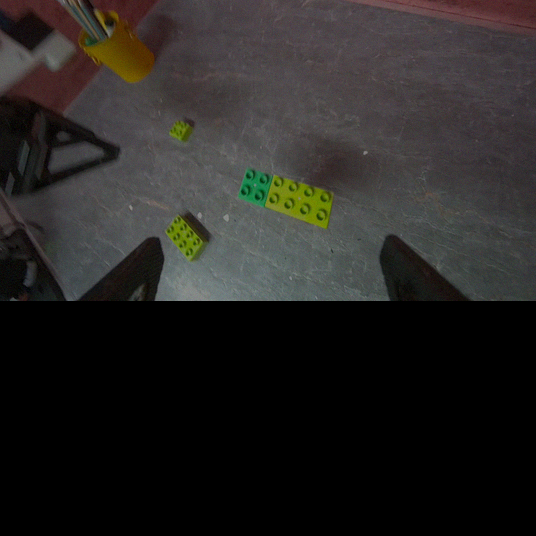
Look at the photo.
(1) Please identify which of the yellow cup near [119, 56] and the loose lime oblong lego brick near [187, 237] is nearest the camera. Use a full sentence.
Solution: Between the yellow cup near [119, 56] and the loose lime oblong lego brick near [187, 237], the lens is nearest to the loose lime oblong lego brick.
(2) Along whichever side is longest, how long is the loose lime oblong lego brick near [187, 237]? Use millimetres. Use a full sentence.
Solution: End to end, the loose lime oblong lego brick near [187, 237] spans about 69 millimeters.
